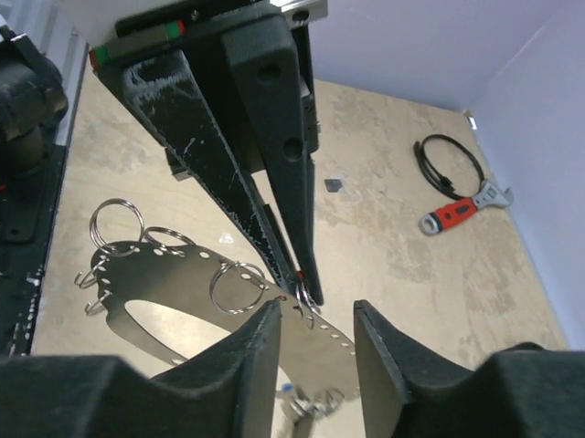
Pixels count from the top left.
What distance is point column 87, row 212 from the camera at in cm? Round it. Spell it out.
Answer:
forty-five centimetres
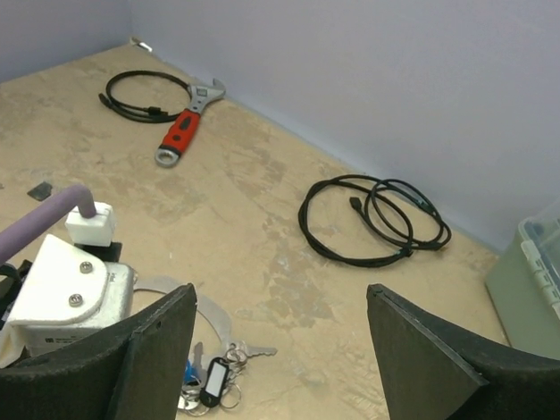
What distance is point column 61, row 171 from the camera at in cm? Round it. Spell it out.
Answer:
fifty-two centimetres
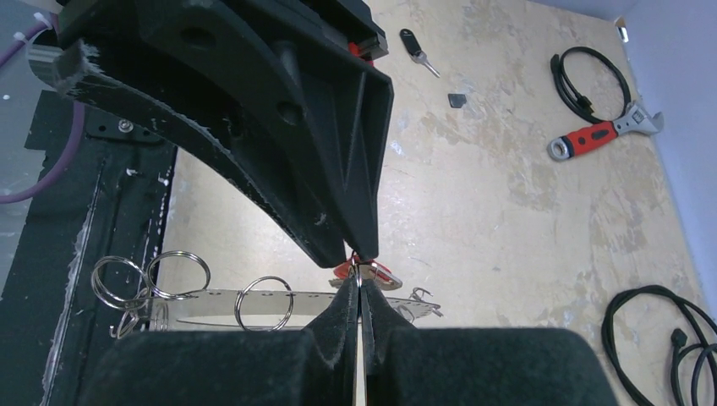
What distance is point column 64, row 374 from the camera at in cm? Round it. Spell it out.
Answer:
thirty centimetres
